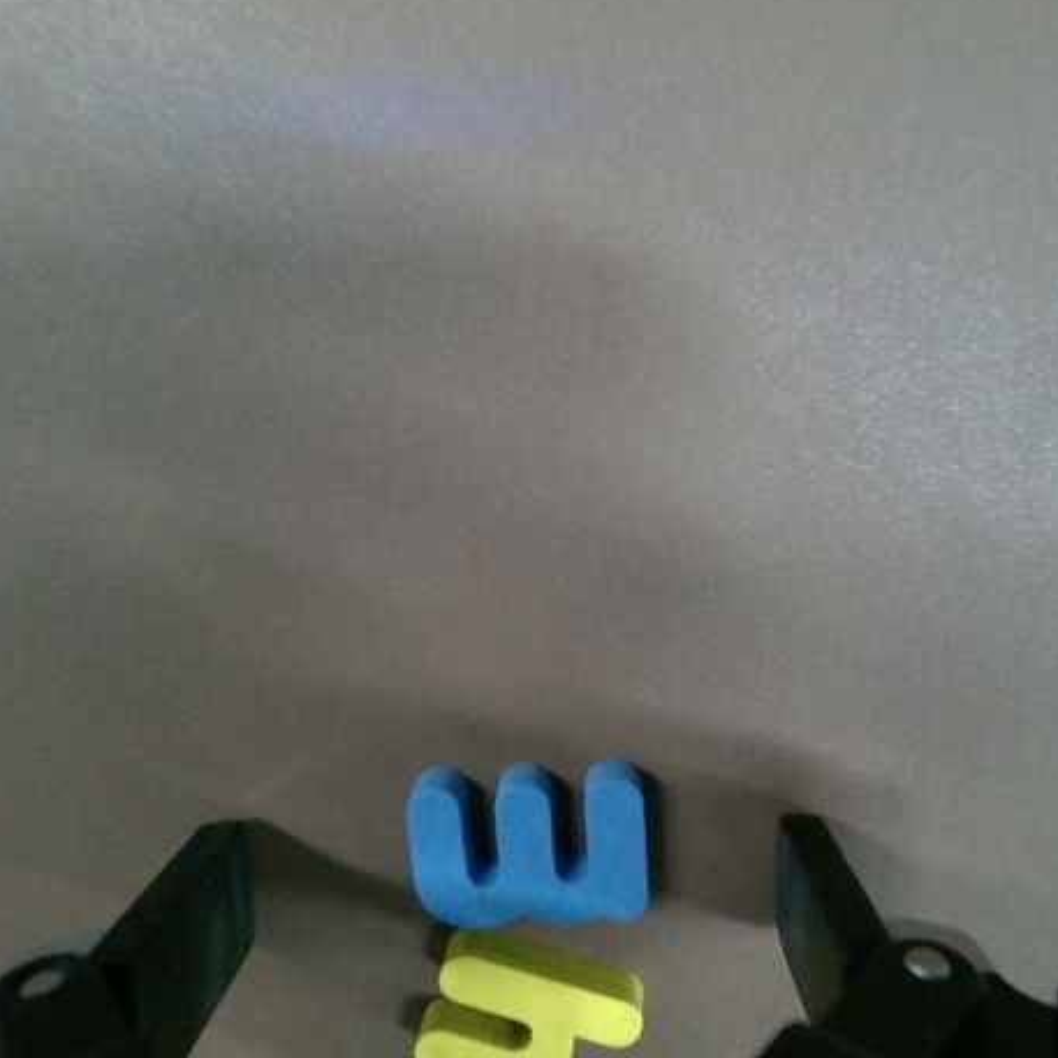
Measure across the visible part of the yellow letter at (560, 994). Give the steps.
True size ≈ 3.2 cm
Endpoints: (441, 994), (642, 994)
Apparent size = 642 − 441 = 201 px
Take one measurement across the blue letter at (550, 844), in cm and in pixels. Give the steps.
True size ≈ 3.8 cm
Endpoints: (409, 850), (652, 840)
Apparent size = √((652 − 409)² + (850 − 840)²) = 243 px
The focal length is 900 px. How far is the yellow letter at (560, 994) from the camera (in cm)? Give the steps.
Distance from the camera = focal length × true size / apparent size = 900 × 3.2 / 201 = 14.3 cm
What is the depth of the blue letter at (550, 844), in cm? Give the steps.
Distance from the camera = focal length × true size / apparent size = 900 × 3.8 / 243 = 14.1 cm
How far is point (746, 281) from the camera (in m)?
0.128
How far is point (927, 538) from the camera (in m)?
0.135
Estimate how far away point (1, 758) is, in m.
0.144
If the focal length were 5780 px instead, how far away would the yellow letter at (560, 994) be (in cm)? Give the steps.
Distance from the camera = focal length × true size / apparent size = 5780 × 3.2 / 201 = 92.0 cm
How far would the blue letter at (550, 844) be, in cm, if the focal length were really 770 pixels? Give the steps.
Distance from the camera = focal length × true size / apparent size = 770 × 3.8 / 243 = 12.0 cm
